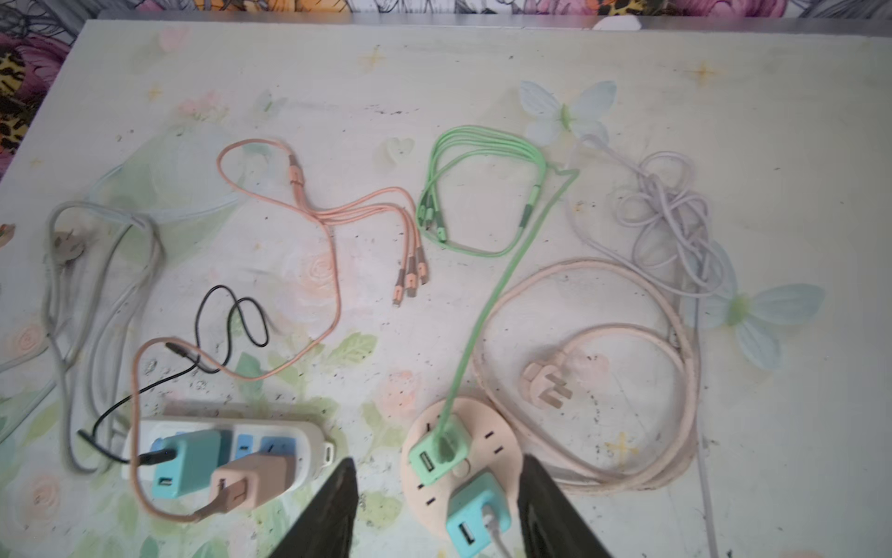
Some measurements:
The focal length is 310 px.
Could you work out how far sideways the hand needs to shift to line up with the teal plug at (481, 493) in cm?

3.1 cm right

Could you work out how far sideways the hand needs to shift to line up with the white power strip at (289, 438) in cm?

13.0 cm left

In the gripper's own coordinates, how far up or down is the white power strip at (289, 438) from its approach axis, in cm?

14.5 cm down

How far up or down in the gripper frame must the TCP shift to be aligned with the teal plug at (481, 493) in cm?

11.4 cm down

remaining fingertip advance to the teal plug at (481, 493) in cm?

Approx. 6.7 cm

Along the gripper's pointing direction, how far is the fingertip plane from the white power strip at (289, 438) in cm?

Approx. 13.6 cm

